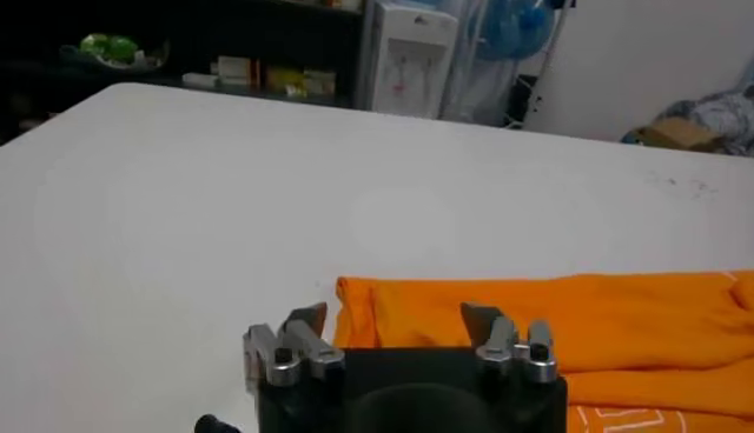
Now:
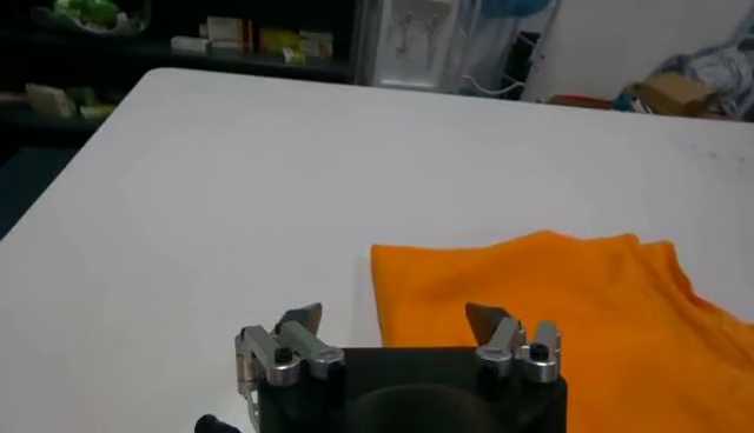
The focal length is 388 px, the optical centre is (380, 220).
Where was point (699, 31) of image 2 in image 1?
[702, 78]
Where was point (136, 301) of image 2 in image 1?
out of view
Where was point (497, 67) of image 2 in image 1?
[498, 107]
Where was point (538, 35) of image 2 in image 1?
[536, 78]
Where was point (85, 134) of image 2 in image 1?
hidden
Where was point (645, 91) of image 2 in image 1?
[649, 134]
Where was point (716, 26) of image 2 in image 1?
[720, 74]
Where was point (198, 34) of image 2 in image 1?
[209, 72]
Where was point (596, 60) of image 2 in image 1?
[598, 104]
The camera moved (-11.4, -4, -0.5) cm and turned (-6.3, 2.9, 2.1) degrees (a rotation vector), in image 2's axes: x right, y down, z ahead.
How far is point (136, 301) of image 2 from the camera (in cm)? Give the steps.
Match in image 1: out of view, so can't triangulate
Estimated depth ~ 25.6 cm
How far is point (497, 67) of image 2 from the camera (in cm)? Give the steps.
Match in image 1: (498, 107)
Lens distortion: small
Without the rotation = (498, 107) rotated by (6.3, -2.9, -2.1) degrees = (476, 57)
Shift in x = 476 - 497 = -21 px
Pixels from centre = 476 - 380 = 96 px
Depth = (focal length * move right - pixels from centre * move ahead) / shift = (388 * (-11.4) - 96 * (-0.5)) / (-21) = (-4423.2 - (-48)) / (-21) = -4375.2 / (-21) = 208.3 cm
